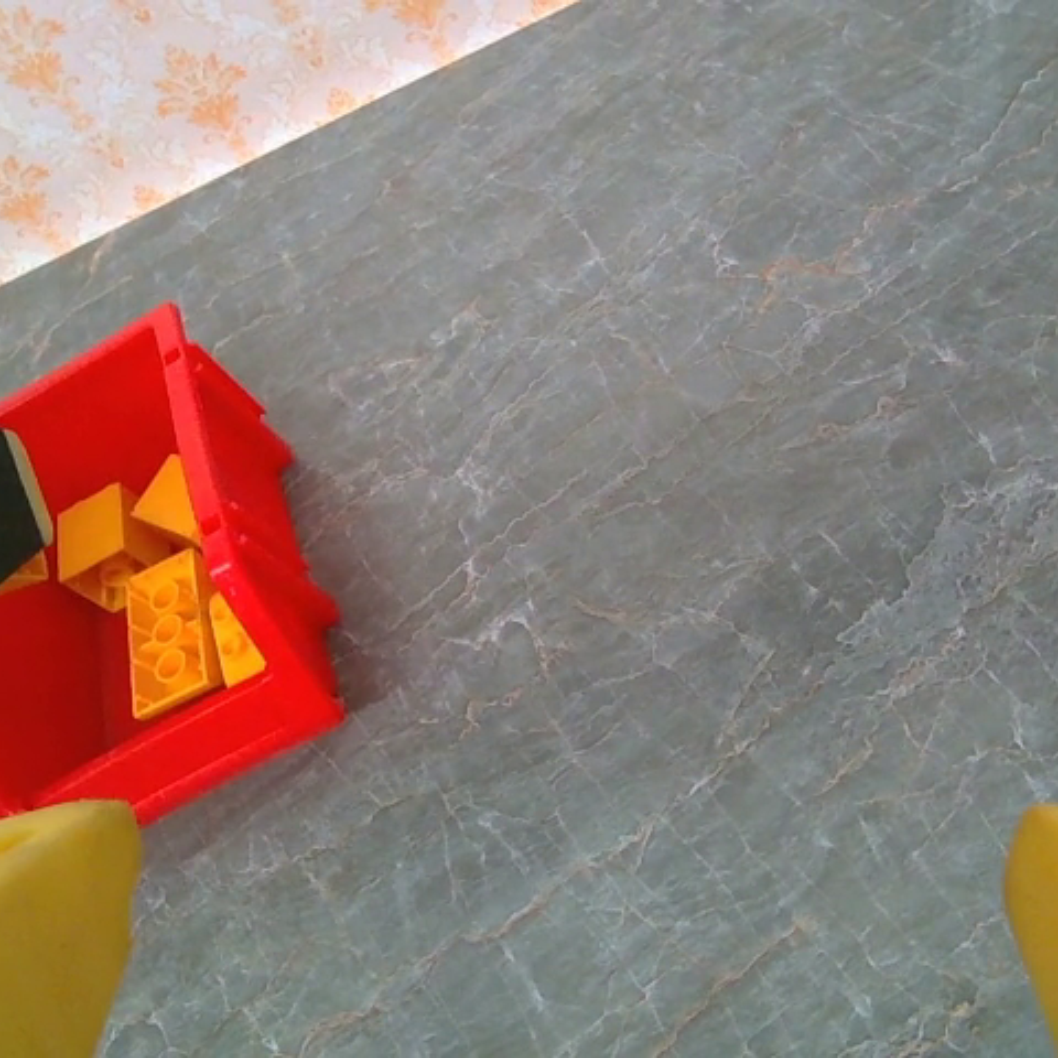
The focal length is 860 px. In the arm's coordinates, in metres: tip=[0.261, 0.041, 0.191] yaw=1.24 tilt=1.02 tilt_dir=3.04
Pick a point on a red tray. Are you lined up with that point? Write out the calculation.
Red tray: pixel (7, 704)
Going straight down, the gripper lands at: (792, 954)
Gap right in the picture ≈ -0.258 m
Gap up in the picture ≈ 0.081 m
Picture right, in the arm's axes = (cos(yaw), sin(yaw)) = (cos(1.24), sin(1.24)) = (0.325, 0.946)
Picture up, in the arm's axes = (-sin(yaw), cos(yaw)) = (-0.946, 0.325)
Move = gap right × picture right + gap up × picture up = -0.258 × (0.325, 0.946) + 0.081 × (-0.946, 0.325) = (-0.160, -0.218) m
New position = tip + move = (0.261, 0.041) + (-0.160, -0.218) = (0.101, -0.177) m
Length of the move = √((-0.160)² + (-0.218)²) = 0.270 m
Lined up (within 0.02 m)? 0.270 ≥ 0.02, so no
